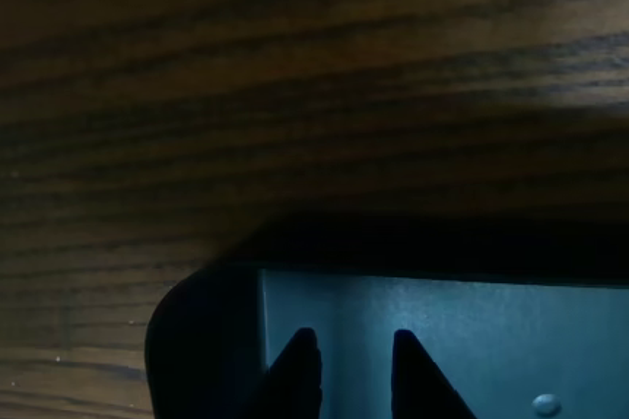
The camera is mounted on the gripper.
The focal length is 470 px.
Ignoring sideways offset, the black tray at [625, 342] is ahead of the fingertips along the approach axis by 2.8 cm.
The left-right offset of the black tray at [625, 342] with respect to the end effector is 7.2 cm to the right.
